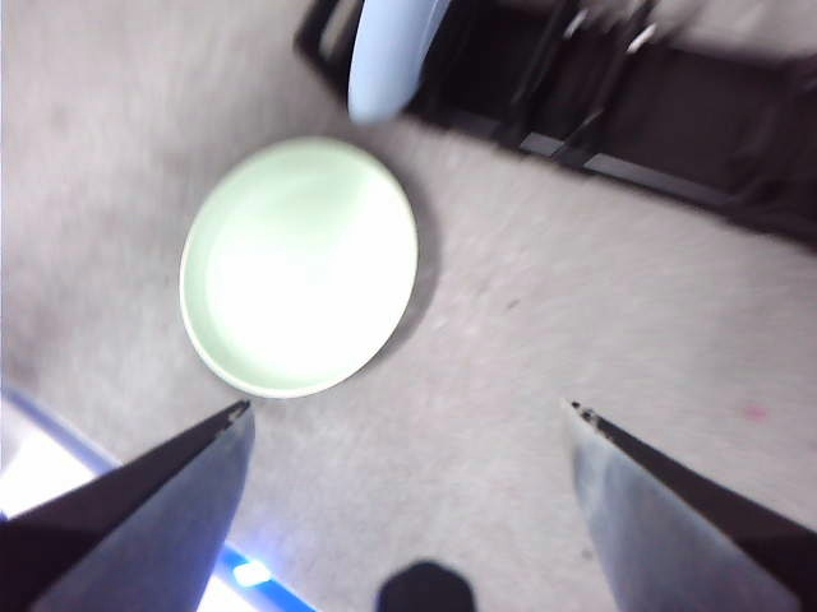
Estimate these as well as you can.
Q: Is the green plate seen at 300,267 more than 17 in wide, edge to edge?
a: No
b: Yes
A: a
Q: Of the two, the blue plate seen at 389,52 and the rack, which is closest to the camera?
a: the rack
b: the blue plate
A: b
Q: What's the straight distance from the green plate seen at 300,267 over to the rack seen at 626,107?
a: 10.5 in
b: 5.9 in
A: a
